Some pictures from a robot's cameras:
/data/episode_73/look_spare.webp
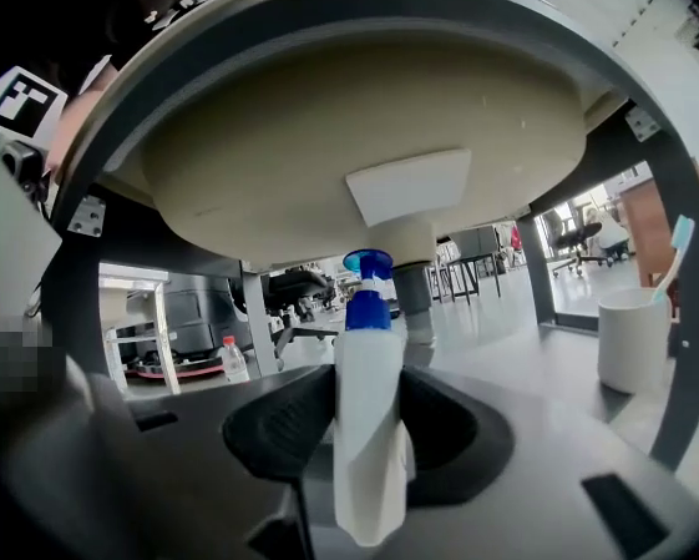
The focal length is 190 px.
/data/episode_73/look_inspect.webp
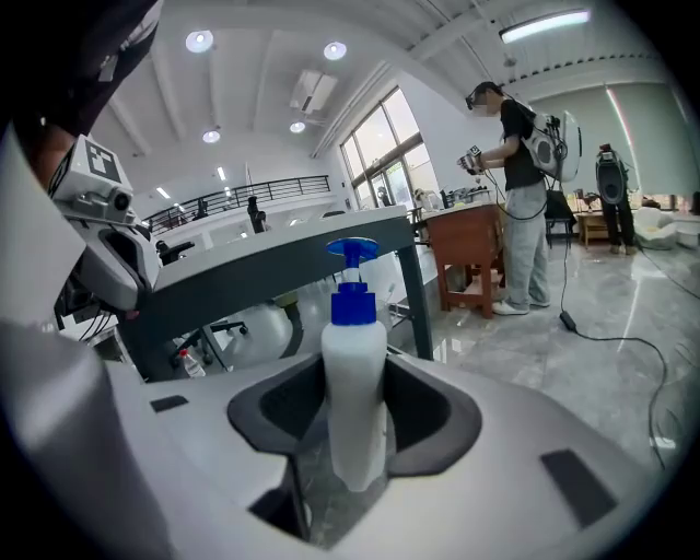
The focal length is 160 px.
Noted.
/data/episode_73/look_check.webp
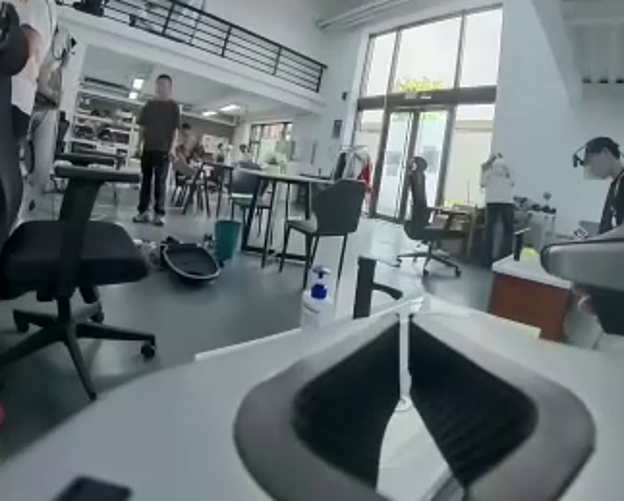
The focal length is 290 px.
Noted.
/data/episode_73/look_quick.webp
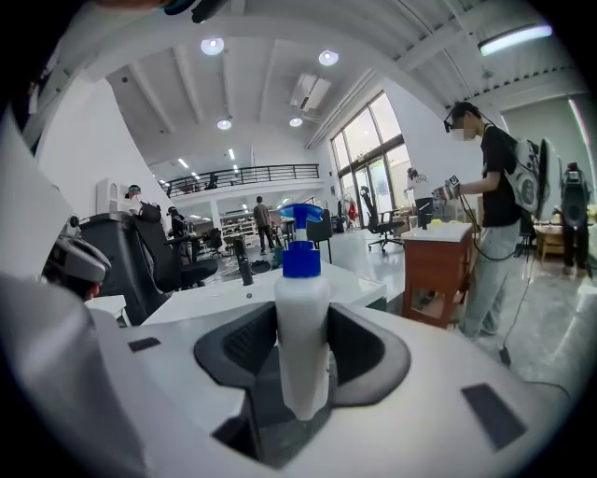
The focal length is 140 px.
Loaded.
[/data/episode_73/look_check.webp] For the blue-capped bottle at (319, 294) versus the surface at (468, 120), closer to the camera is the blue-capped bottle at (319, 294).
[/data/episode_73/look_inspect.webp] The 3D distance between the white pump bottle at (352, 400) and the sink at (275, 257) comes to 24 centimetres.
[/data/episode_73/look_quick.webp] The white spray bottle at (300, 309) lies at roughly 8 centimetres from the camera.
